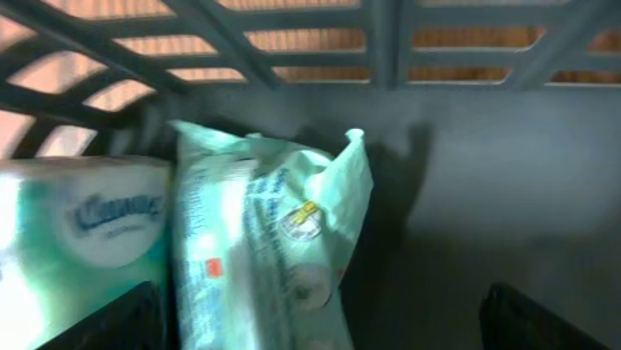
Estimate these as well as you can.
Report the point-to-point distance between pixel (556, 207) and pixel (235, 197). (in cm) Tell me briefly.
Pixel (556, 207) and pixel (235, 197) are 10.2 cm apart.

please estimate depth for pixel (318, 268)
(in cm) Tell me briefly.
Pixel (318, 268) sits 10.3 cm from the camera.

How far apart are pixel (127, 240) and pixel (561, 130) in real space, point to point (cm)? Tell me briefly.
Pixel (127, 240) and pixel (561, 130) sit about 13.3 cm from each other.

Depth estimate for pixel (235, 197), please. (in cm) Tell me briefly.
Seen from the camera, pixel (235, 197) lies at a depth of 10.4 cm.

